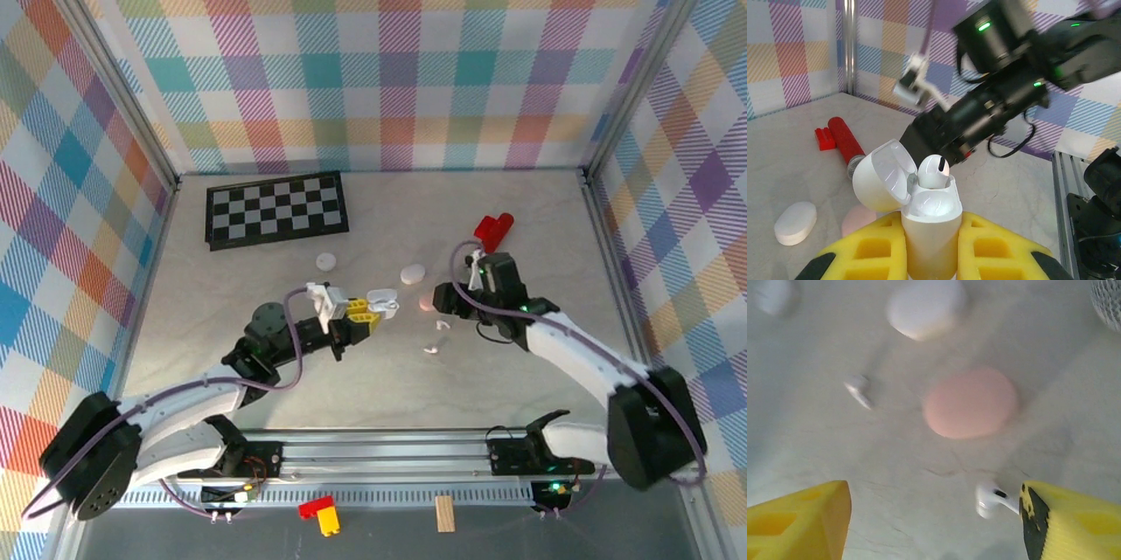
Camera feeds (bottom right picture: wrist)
- the pink case at <970, 403> distance from lens: 7 inches
